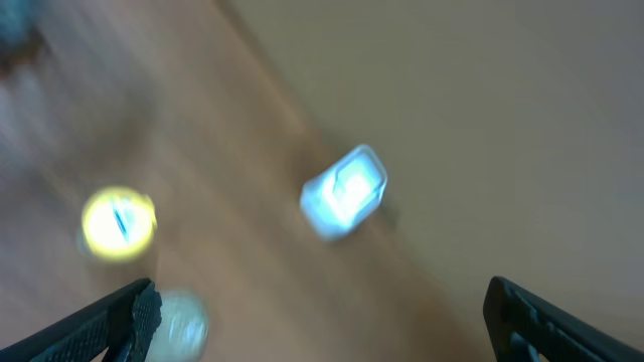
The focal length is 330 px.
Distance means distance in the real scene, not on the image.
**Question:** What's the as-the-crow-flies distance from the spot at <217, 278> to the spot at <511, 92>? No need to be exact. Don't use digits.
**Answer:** Forty-six centimetres

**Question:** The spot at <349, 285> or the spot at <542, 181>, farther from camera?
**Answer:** The spot at <349, 285>

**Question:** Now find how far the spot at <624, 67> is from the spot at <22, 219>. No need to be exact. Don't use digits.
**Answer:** Sixty-six centimetres

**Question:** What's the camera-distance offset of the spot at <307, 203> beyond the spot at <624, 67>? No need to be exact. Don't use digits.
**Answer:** Nineteen centimetres

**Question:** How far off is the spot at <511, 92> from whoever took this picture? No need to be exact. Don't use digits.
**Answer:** Forty-four centimetres

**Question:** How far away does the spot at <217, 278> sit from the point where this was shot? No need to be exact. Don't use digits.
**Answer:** Forty-three centimetres

